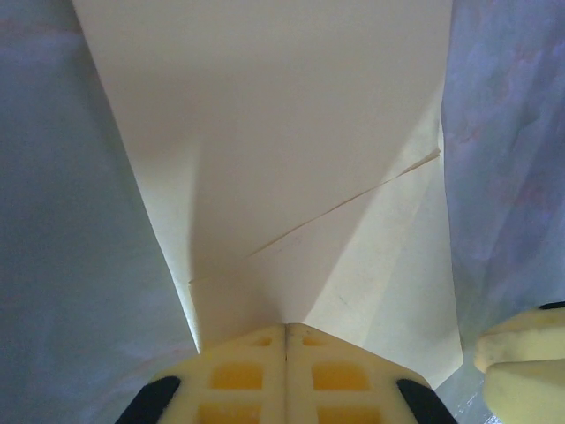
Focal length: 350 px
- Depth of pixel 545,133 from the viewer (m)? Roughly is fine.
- I'd estimate 0.16 meters.
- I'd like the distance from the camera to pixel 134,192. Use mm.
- Maybe 69 millimeters.
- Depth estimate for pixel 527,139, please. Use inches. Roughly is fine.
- The depth is 6 inches.
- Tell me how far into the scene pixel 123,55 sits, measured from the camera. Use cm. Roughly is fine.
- 6 centimeters from the camera.
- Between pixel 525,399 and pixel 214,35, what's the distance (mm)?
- About 135 millimeters.
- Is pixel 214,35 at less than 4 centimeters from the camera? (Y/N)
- N
